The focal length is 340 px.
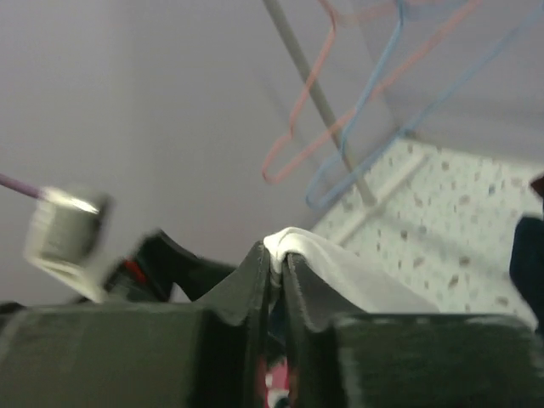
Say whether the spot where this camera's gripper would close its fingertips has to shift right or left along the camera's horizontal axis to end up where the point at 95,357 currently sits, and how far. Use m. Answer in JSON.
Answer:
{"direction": "left", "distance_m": 0.016}

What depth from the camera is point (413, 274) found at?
64.2 centimetres

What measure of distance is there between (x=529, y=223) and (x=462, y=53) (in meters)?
0.335

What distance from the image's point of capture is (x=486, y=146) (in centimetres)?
74.2

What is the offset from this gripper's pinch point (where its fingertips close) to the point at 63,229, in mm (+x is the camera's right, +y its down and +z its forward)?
(-128, -6, 50)

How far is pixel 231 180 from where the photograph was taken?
72.6 centimetres

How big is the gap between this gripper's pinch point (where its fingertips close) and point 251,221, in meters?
0.645

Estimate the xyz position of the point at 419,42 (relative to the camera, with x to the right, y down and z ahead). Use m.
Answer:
(0.286, -0.338, 0.672)

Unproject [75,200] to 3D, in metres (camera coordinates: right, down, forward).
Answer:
(-0.124, -0.006, 0.203)

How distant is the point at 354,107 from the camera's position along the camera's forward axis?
839 mm

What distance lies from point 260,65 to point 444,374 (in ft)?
2.330

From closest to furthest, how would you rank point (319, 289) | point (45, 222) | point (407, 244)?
point (319, 289), point (45, 222), point (407, 244)

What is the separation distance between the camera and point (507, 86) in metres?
0.607

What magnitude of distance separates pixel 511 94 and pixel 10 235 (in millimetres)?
915

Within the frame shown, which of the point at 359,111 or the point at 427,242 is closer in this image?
the point at 427,242

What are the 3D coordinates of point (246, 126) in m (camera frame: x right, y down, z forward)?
(-0.068, -0.173, 0.699)

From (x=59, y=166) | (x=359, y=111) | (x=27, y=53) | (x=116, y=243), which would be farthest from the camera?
(x=359, y=111)

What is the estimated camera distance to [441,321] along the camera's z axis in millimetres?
33

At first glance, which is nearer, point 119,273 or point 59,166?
point 119,273

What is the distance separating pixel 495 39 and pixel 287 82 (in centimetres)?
38.2

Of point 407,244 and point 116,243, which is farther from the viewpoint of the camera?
point 407,244

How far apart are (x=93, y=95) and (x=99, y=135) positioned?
0.064 meters

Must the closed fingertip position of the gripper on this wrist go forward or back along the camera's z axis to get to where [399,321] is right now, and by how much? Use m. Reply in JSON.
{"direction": "back", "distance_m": 0.117}

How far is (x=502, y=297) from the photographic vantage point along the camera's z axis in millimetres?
537

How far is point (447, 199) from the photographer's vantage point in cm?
70.7

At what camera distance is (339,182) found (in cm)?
90.0

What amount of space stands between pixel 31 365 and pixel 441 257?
693 millimetres
